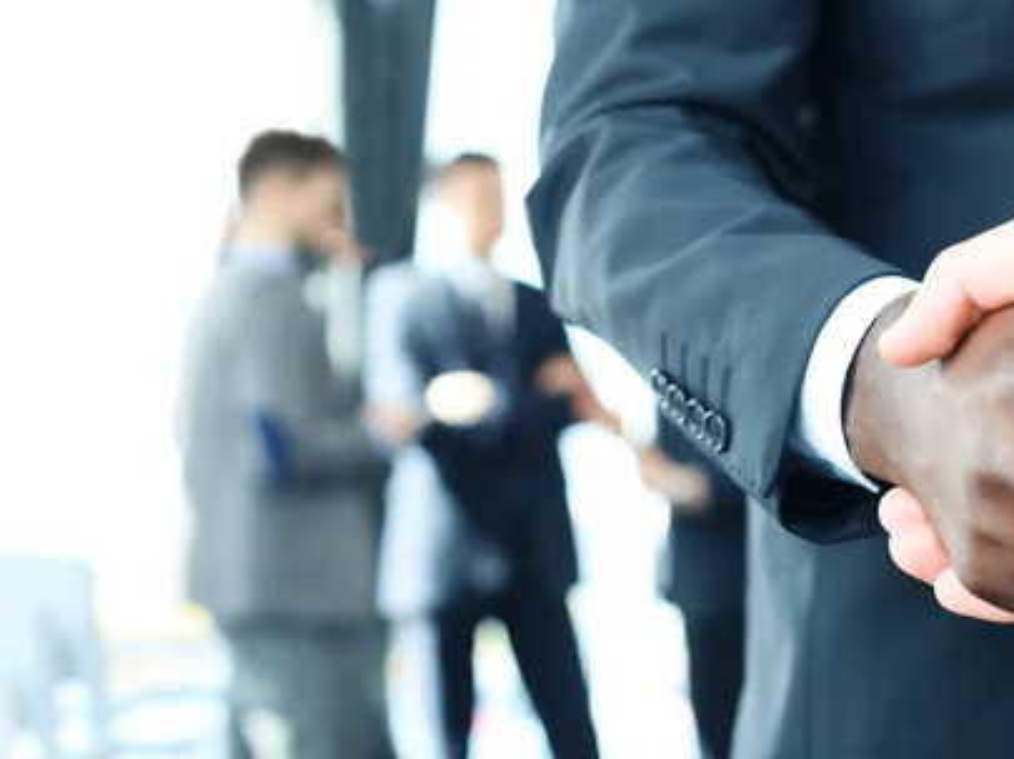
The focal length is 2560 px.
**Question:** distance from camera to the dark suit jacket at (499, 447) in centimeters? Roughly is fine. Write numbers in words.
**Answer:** Four hundred fifty-nine centimetres

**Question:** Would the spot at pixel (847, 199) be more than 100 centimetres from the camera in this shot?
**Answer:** Yes

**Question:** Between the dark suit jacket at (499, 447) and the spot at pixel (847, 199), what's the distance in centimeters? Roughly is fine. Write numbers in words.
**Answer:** Two hundred forty-five centimetres

